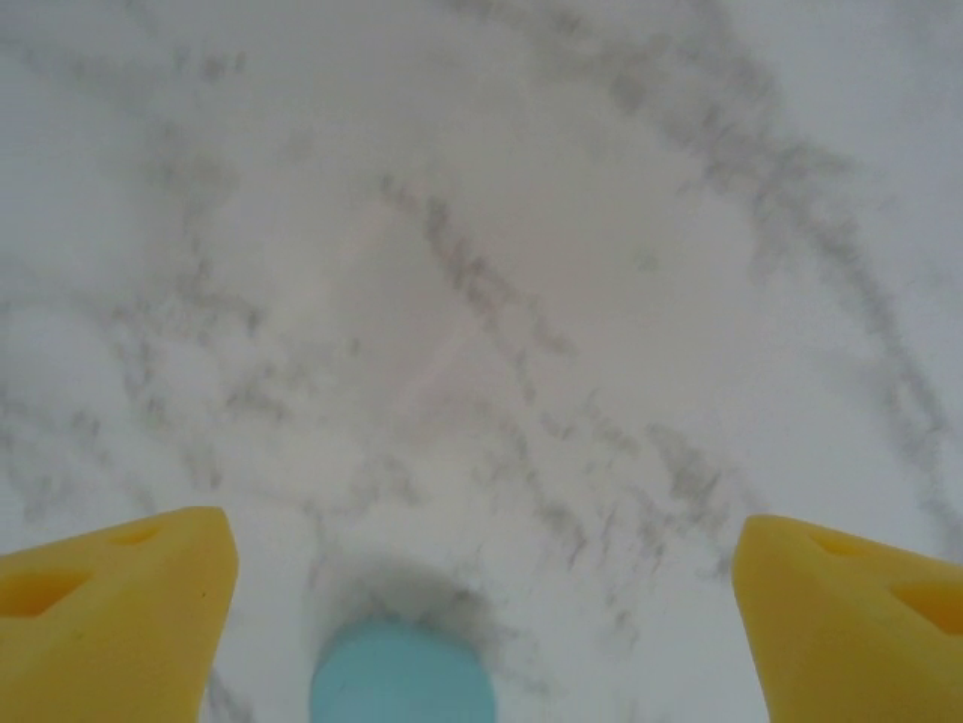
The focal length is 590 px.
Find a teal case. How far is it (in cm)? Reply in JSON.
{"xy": [404, 680], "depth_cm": 18.5}
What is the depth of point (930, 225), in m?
0.274
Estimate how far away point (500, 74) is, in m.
0.233
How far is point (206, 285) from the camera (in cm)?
20.0
